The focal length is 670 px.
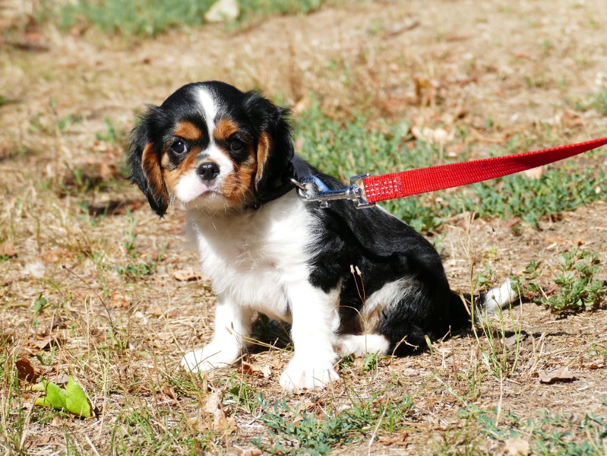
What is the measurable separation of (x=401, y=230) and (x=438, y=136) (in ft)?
9.03

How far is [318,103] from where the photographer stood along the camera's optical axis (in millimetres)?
7102

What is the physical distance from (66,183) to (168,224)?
1247 millimetres

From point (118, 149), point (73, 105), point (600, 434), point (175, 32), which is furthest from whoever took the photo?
point (175, 32)

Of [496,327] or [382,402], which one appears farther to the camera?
[496,327]

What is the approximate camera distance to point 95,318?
4.18 m

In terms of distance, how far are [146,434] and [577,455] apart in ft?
5.76

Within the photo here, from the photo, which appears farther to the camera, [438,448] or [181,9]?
[181,9]

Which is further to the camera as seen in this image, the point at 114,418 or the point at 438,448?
the point at 114,418

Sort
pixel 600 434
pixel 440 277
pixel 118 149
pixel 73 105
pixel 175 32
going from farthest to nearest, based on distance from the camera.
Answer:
pixel 175 32
pixel 73 105
pixel 118 149
pixel 440 277
pixel 600 434

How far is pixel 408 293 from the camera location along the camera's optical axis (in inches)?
150

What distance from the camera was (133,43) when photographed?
35.2 feet

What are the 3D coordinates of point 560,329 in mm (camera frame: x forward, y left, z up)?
(3791, -1451, -571)

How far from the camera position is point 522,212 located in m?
5.19

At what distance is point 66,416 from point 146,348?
1.79 ft

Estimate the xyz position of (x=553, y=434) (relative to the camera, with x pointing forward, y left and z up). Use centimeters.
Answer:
(262, -98, -81)

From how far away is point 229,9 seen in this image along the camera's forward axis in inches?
431

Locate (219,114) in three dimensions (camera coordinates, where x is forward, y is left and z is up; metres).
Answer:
(3.41, 0.43, 0.58)

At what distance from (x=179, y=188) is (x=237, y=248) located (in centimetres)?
49

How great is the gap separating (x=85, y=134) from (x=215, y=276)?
14.9 feet

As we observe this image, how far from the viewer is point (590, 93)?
7.19 metres

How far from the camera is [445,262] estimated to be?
4941mm

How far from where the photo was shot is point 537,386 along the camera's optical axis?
3.12m
